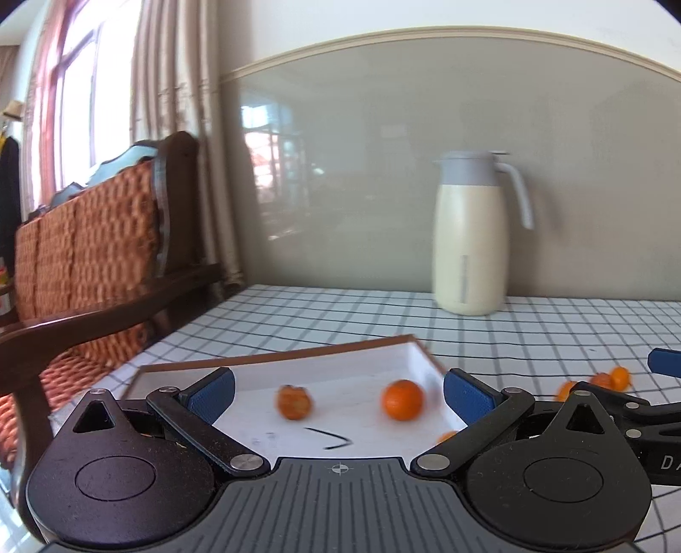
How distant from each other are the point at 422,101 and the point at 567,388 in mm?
571

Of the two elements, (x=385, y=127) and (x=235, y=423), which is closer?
(x=235, y=423)

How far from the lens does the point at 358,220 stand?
2.210 feet

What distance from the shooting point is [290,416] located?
0.294m

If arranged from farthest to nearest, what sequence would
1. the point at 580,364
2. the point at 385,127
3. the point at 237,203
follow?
1. the point at 237,203
2. the point at 385,127
3. the point at 580,364

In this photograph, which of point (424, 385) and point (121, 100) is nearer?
point (424, 385)

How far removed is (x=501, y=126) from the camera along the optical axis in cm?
50.8

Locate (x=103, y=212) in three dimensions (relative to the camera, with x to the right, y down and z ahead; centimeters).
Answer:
(-66.1, -22.9, 68.5)

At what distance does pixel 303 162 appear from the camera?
672mm

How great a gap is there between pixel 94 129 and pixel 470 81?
5.156 feet

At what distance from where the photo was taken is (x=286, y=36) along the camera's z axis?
23.20 inches

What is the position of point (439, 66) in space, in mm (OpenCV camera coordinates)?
(202, -468, 505)

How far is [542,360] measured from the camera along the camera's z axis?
1.171 feet

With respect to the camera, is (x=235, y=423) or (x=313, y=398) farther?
(x=313, y=398)

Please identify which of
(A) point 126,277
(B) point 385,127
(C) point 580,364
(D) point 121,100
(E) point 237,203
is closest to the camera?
(C) point 580,364

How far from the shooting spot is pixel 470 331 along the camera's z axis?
46.4cm

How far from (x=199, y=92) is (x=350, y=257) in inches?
22.90

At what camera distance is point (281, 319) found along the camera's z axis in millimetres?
559

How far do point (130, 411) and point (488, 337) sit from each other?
461 millimetres

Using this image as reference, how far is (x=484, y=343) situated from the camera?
422mm

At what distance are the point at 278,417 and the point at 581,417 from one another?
0.288 metres

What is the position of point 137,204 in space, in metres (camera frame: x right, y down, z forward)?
(-0.483, -0.214, 0.625)

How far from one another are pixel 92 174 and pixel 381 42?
3.166 feet
